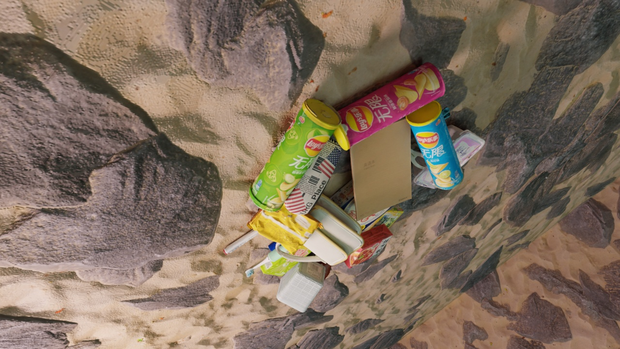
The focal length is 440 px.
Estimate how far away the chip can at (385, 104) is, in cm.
80.4
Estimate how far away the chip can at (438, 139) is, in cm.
94.9
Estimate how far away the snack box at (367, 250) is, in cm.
120.0
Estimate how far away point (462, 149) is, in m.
1.054
